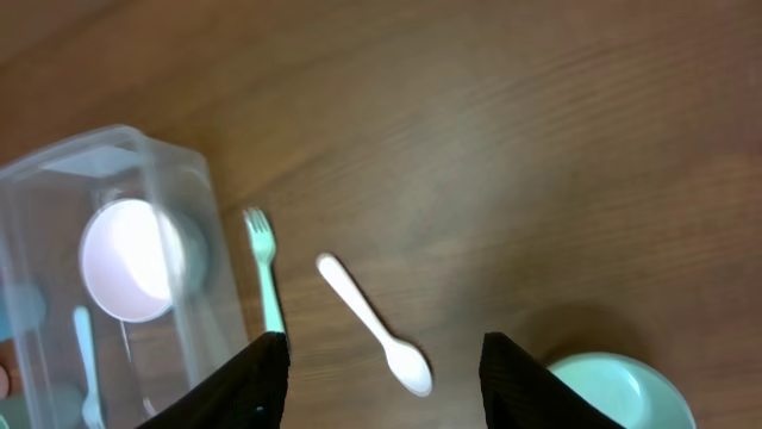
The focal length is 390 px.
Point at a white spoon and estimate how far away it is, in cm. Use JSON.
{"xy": [408, 367], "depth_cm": 36.1}
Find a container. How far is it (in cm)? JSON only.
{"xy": [110, 166], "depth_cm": 39.4}
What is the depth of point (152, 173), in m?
0.325
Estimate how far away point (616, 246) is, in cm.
32.6
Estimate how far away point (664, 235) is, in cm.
31.7
